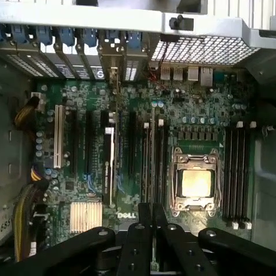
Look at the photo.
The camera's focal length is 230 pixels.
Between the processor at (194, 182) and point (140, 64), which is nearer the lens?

point (140, 64)

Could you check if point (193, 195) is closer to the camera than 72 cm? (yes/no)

yes

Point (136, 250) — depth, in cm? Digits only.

8.6

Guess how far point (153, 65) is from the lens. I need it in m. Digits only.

0.299

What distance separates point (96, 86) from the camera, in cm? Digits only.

32.3

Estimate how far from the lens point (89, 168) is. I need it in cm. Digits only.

31.7

